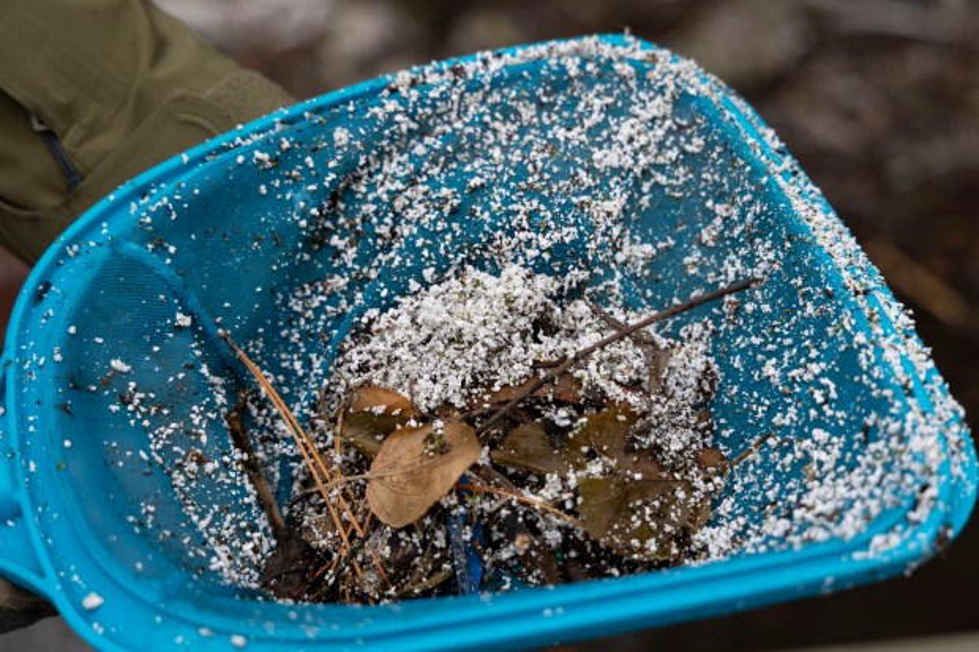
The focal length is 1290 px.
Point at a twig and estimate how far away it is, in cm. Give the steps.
Location: (615, 338)
Endpoints: (476, 430), (757, 278)
Apparent size = √((757 - 476)² + (430 - 278)²) = 319 px
Actual size ≈ 6.7 cm
Depth = focal length × actual size / apparent size = 1290 × 6.7 / 319 = 27.1 cm
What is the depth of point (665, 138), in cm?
31.3
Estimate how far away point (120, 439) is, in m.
0.27
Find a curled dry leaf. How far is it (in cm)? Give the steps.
Location: (419, 469)
Endpoints: (371, 509), (469, 427)
Apparent size = √((469 - 371)² + (509 - 427)²) = 128 px
Actual size ≈ 2.7 cm
Depth = focal length × actual size / apparent size = 1290 × 2.7 / 128 = 27.2 cm
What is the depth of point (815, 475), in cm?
26.4
